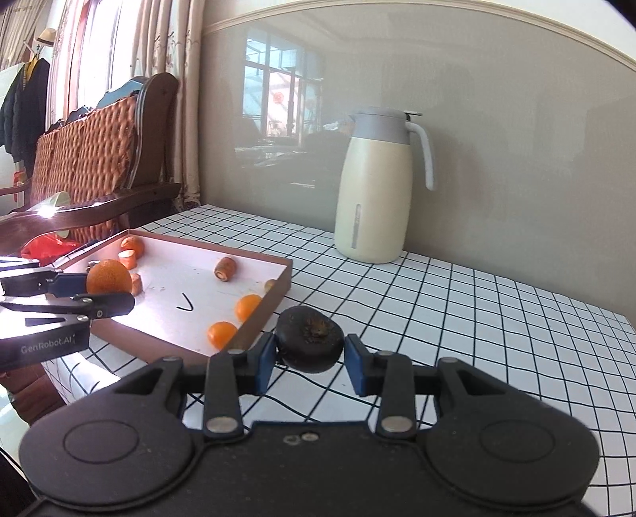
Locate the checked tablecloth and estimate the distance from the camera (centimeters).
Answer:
(456, 310), 40.2 centimeters

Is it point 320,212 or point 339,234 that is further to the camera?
point 320,212

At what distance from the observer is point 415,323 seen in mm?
371

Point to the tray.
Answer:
[278,292]

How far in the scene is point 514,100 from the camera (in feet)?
1.298

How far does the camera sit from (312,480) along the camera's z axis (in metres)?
0.042

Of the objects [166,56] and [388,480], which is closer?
[388,480]

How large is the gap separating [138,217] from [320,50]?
62.4cm

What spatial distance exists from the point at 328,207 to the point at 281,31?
0.472m

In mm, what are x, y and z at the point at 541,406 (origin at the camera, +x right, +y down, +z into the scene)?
(58, 34, 52)

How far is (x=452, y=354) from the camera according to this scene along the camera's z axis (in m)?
0.316

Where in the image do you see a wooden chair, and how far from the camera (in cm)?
(95,158), 74.3 cm

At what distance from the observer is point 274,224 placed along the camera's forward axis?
682 mm

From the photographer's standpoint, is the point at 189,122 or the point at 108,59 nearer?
the point at 189,122

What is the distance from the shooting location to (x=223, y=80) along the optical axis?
0.674 metres

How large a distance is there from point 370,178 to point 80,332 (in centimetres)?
44.8

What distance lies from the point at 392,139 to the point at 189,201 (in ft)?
2.079

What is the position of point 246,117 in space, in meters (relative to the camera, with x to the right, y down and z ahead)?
(-0.168, -0.398, 0.688)

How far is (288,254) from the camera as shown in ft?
1.777

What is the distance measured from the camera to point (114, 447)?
41 mm

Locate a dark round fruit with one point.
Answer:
(310, 344)
